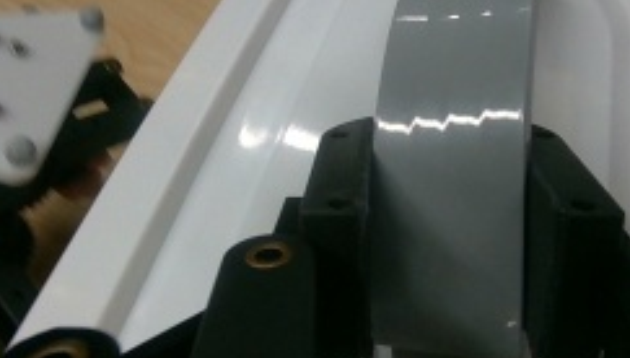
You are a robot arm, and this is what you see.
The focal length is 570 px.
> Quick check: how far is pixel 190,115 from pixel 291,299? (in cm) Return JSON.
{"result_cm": 10.6}
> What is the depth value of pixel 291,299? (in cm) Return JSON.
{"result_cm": 6.3}
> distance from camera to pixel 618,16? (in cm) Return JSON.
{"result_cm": 15.4}
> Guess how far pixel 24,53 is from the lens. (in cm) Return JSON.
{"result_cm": 15.8}
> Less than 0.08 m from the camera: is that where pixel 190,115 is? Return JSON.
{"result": false}
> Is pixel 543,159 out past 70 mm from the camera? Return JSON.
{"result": true}
